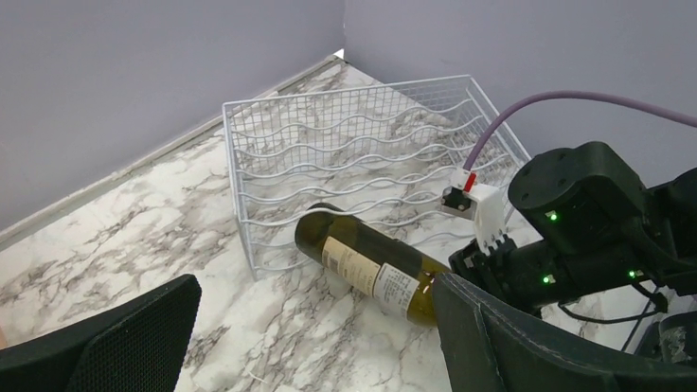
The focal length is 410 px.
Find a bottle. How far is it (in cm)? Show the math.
Position in the image: (388, 270)
Opposite edges: (358, 289), (386, 236)
Apparent size = sqrt((386 - 358)**2 + (289 - 236)**2) = 60 px
Actual size ~ 6.8 cm
Distance = focal length * actual size / apparent size = 410 * 6.8 / 60 = 46.5 cm
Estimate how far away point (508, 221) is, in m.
0.638
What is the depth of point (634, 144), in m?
0.624
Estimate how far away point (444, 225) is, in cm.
63.1
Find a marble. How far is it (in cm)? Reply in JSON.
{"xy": [312, 374], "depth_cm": 49.0}
